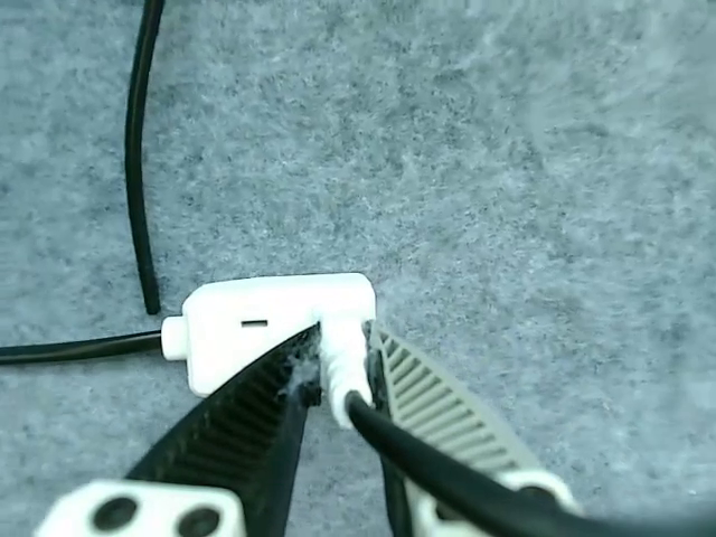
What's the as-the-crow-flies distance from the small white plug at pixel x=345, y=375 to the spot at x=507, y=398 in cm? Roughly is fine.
6 centimetres
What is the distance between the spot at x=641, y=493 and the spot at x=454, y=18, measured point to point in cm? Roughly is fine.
15 centimetres
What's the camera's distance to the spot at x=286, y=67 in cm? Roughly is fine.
11 centimetres
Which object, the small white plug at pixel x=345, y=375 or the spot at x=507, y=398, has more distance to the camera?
the spot at x=507, y=398
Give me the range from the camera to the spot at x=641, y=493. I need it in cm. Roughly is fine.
16 centimetres
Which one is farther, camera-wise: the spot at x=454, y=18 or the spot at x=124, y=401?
the spot at x=124, y=401
